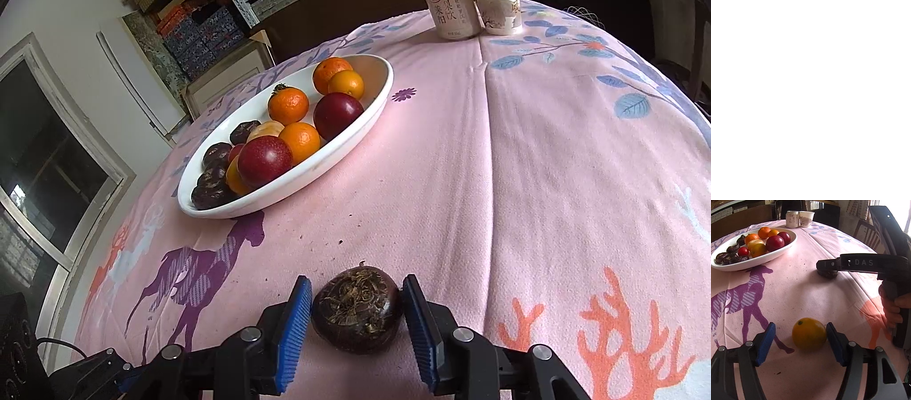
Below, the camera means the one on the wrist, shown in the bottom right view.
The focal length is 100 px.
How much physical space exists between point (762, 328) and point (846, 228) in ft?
5.49

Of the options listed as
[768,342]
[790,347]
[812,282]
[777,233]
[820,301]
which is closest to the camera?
[768,342]

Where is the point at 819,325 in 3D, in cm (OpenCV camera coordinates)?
(0.9, 2.6, 10.2)

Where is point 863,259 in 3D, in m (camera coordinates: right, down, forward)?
(0.056, -0.041, 0.088)

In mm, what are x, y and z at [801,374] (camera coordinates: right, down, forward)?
(-9, 82, 88)

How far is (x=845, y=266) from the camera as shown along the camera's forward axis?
0.343ft

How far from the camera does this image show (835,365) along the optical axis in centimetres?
9.7

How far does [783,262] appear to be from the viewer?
0.20 m

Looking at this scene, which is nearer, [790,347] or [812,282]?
[790,347]

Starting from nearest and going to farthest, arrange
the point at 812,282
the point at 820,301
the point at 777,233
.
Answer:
1. the point at 820,301
2. the point at 812,282
3. the point at 777,233

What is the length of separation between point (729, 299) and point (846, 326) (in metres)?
0.19

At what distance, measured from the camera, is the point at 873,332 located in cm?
12.6

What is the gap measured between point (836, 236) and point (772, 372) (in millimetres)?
433

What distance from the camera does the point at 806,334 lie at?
0.10 meters

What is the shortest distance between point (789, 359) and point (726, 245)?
1.197 ft

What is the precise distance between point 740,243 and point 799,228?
0.919ft

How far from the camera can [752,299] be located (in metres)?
0.14

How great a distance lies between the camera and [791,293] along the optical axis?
0.503 ft

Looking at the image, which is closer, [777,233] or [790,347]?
[790,347]

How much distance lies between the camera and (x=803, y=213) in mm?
325

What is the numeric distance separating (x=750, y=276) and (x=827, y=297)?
0.15m

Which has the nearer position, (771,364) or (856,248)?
(771,364)

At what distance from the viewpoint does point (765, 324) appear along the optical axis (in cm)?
11.9
